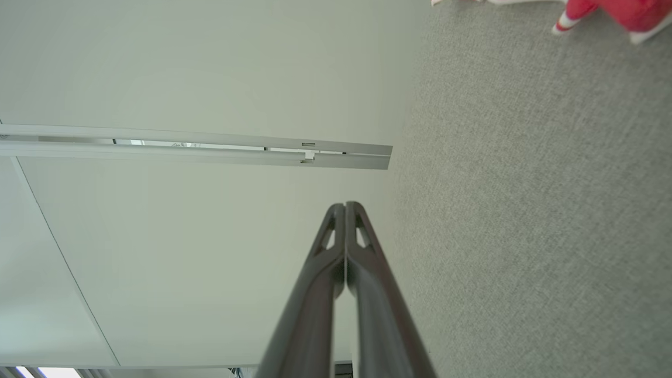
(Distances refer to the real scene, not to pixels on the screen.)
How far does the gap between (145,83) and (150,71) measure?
0.033m

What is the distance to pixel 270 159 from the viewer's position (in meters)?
0.790

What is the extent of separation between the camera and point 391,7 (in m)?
0.633

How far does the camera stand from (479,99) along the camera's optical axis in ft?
0.698

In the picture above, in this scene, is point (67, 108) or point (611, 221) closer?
point (611, 221)

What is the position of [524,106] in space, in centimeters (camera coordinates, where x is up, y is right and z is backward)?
(4.9, 11.2, -17.0)

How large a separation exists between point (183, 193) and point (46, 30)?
462mm

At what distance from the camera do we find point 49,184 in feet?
2.423

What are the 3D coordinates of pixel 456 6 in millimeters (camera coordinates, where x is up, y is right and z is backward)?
(164, 108, -256)

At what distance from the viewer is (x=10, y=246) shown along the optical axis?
0.789m

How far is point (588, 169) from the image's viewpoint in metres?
0.131

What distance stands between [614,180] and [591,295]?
2.08 inches

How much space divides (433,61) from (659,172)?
23.3cm

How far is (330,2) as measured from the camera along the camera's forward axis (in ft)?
2.028

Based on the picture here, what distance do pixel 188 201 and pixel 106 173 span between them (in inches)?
8.37

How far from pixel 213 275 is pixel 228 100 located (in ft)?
1.935

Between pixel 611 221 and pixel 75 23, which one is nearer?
pixel 611 221

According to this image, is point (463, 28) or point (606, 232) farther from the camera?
point (463, 28)

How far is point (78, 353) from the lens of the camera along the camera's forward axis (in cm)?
107.2

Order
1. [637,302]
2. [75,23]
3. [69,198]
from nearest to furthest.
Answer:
[637,302], [75,23], [69,198]

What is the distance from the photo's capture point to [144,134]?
712mm

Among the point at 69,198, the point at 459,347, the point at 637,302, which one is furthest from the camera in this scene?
the point at 69,198

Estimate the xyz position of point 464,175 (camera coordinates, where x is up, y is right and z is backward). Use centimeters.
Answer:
(1.1, 10.1, -22.7)
